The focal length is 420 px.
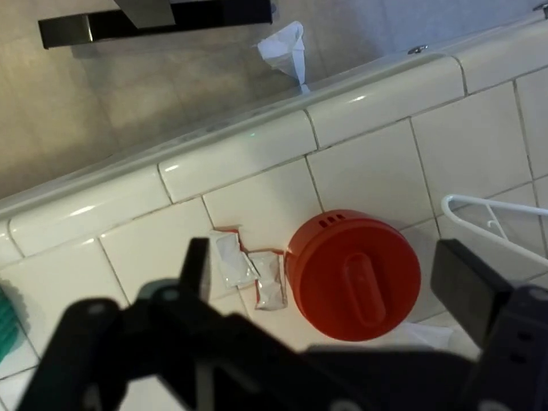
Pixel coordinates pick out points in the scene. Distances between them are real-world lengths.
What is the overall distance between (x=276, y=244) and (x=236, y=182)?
0.08m

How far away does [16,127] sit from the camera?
1.19 meters

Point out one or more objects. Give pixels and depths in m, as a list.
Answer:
- round red lidded container (356, 279): 0.383 m

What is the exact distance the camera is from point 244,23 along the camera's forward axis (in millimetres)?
1237

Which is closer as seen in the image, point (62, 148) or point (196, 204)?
point (196, 204)

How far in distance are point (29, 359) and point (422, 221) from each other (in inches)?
17.42

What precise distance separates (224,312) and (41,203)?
0.22 meters

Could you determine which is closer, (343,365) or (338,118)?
(343,365)

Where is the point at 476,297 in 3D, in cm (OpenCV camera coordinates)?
(6.3, 2.9, 13.6)

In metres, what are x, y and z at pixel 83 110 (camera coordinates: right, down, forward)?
(-0.567, -0.283, 1.211)

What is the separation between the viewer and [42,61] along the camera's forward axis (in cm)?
116.0

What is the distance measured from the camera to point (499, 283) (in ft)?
0.43

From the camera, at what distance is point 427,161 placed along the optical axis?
1.453 ft

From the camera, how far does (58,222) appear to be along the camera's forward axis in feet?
1.30

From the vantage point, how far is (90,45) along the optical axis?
117.2cm

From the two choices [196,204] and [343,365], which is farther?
[196,204]

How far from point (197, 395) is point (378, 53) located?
4.599 ft

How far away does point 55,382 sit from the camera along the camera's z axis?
81 mm
